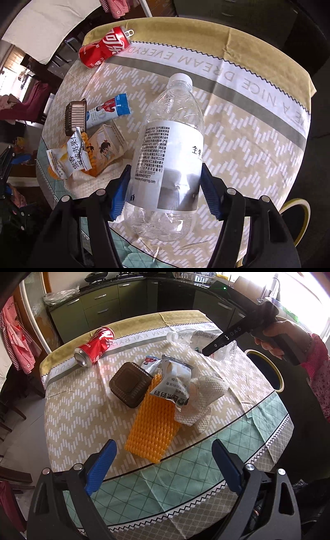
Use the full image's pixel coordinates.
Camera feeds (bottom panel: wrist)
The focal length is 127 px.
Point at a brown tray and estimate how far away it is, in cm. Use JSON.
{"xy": [129, 384], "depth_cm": 19.6}
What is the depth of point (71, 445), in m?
0.18
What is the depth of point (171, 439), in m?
0.17
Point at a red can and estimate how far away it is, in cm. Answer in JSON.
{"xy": [95, 348], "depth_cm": 23.1}
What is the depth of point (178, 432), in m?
0.20
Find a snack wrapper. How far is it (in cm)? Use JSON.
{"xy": [173, 379], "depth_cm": 16.4}
